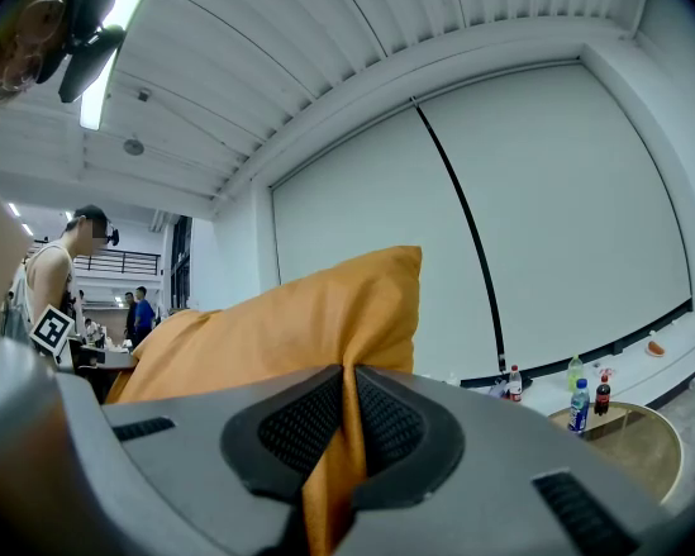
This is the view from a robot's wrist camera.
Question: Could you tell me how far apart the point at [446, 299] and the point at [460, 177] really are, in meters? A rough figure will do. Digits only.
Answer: 0.80

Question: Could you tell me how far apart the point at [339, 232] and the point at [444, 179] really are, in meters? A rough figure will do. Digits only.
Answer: 0.87

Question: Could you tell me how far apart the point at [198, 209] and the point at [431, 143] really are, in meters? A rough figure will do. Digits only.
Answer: 2.98

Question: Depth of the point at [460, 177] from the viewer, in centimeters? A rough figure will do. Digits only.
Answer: 105

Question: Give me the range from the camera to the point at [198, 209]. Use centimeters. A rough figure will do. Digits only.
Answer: 225

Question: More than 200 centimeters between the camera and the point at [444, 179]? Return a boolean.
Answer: False

